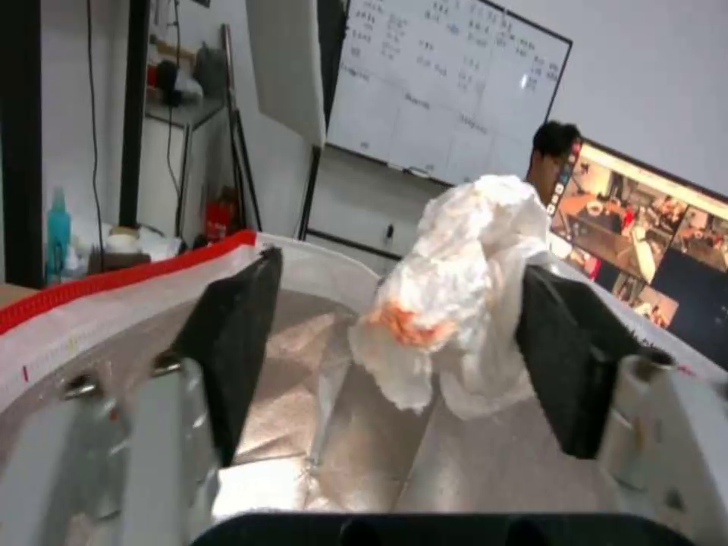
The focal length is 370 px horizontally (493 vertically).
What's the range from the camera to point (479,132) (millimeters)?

It's about 2791mm away.

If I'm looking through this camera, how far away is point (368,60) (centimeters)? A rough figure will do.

Close to 251cm.

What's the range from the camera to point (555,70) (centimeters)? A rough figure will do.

Close to 271cm.

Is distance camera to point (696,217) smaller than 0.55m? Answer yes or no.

No.

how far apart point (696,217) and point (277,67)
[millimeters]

Around 1553mm.

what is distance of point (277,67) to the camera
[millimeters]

Maybe 1633mm.

